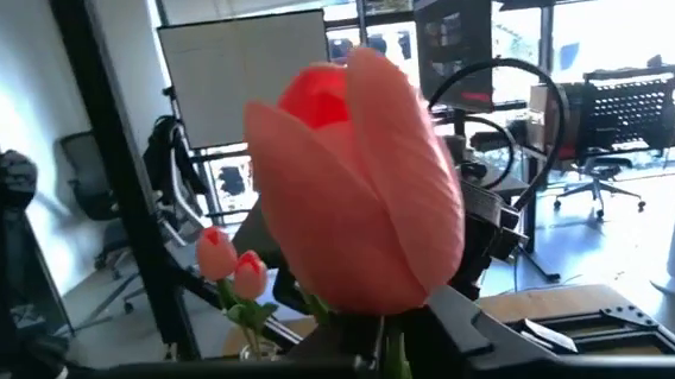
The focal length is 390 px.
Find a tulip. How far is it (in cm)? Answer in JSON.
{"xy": [354, 177], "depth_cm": 7.6}
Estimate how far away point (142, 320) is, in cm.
246.7
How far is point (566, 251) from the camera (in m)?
2.675
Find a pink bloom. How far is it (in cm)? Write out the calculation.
Position in the image: (215, 250)
Endpoints: (207, 228), (223, 277)
Span in pixels = √((223 − 207)² + (277 − 228)²) = 52 px
Physical span ≈ 4.3 cm
Distance = focal length × physical span / span in pixels = 390 × 4.3 / 52 = 32.2 cm
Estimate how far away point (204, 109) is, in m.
2.918
